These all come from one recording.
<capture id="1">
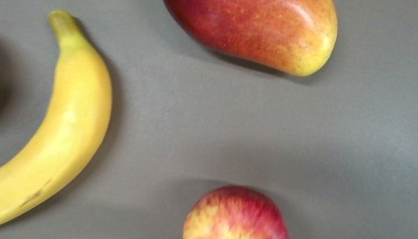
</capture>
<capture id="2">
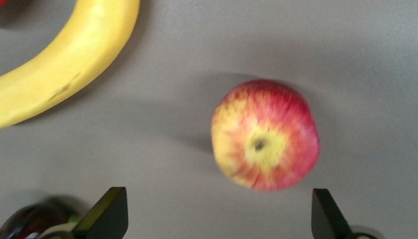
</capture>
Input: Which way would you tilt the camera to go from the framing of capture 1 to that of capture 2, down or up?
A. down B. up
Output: A. down
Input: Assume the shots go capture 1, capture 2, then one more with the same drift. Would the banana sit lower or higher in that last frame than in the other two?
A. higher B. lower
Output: A. higher
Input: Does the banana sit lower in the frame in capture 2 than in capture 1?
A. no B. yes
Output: A. no
